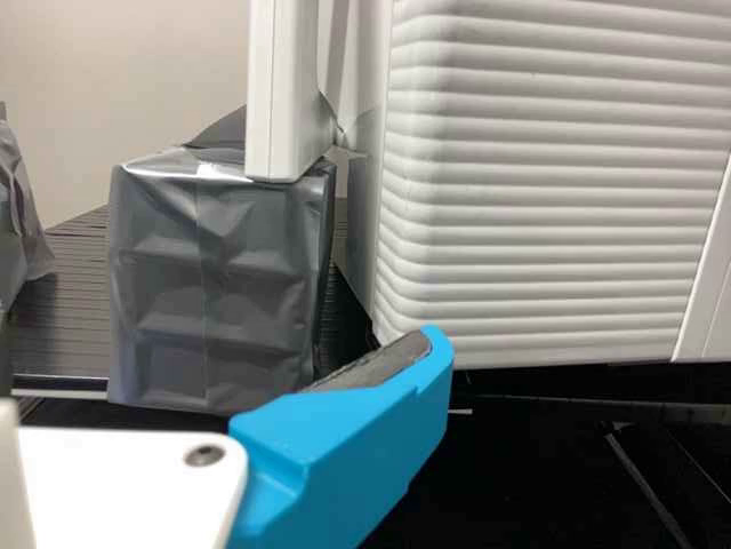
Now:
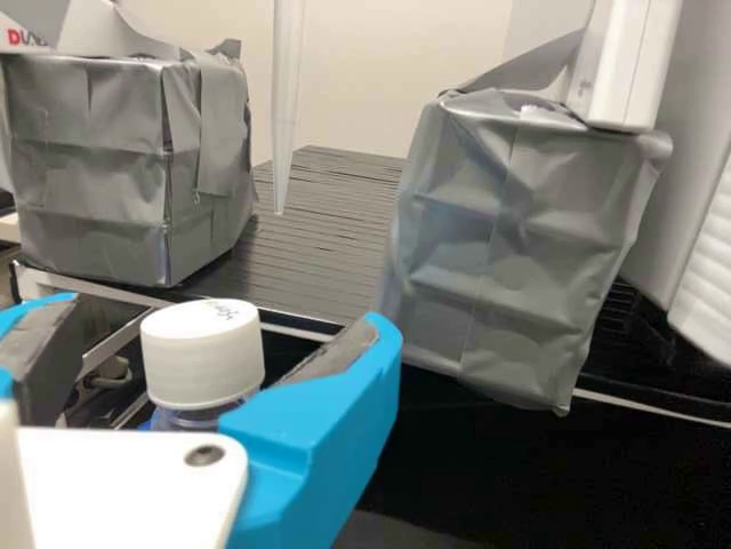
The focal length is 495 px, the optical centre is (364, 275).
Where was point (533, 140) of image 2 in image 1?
[212, 192]
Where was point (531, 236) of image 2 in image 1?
[234, 276]
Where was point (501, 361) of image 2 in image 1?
[242, 391]
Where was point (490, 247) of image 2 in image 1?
[204, 290]
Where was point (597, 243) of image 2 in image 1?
[289, 275]
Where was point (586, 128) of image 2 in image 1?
[252, 180]
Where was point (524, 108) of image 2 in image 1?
[202, 165]
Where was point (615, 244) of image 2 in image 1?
[302, 274]
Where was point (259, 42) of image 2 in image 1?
[69, 91]
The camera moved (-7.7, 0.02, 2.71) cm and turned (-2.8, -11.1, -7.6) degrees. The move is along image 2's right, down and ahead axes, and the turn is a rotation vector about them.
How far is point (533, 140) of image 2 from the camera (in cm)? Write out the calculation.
Match in image 1: (212, 192)
Lens distortion: small
With the camera's turn undone = (212, 192) rotated by (2.8, 11.1, 7.6) degrees = (324, 158)
Parallax in x = 324 − 533 = -209 px
Pixels from centre = 324 − 364 = -40 px
Depth = (focal length × move right − pixels from centre × move ahead) / parallax = (495 × (-7.7) − (-40) × 2.71) / (-209) = (-3811.5 − (-108.4)) / (-209) = -3703.1 / (-209) = 17.7 cm
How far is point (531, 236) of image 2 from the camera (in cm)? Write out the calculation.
Match in image 1: (234, 276)
Lens distortion: small
With the camera's turn undone = (234, 276) rotated by (2.8, 11.1, 7.6) degrees = (335, 242)
Parallax in x = 335 − 531 = -196 px
Pixels from centre = 335 − 364 = -29 px
Depth = (focal length × move right − pixels from centre × move ahead) / parallax = (495 × (-7.7) − (-29) × 2.71) / (-196) = (-3811.5 − (-78.59)) / (-196) = -3732.91 / (-196) = 19.0 cm
